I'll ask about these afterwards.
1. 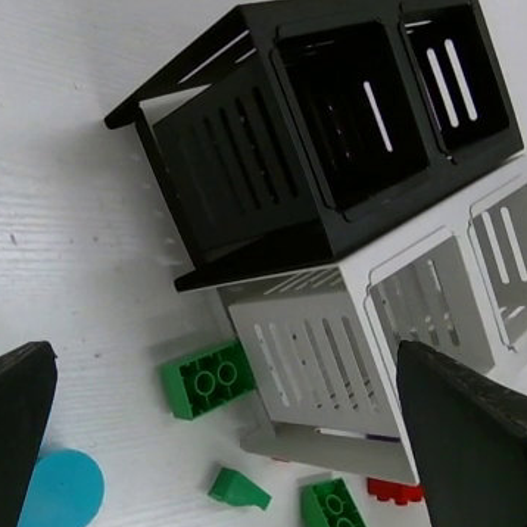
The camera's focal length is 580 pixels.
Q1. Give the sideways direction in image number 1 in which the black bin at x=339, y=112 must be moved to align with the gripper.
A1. Left

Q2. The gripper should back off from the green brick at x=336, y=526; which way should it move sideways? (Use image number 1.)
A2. Left

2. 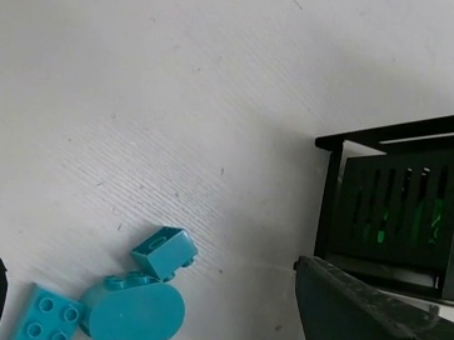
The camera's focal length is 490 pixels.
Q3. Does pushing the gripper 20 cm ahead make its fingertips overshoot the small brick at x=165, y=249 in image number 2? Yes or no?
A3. Yes

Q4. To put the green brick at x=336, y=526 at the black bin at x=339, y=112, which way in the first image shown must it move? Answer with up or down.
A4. Up

